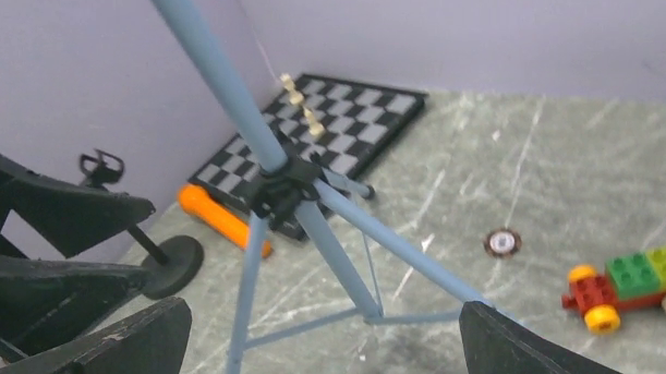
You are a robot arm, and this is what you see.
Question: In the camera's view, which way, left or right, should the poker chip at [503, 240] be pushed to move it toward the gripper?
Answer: Left.

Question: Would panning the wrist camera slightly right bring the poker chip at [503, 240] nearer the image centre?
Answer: Yes.

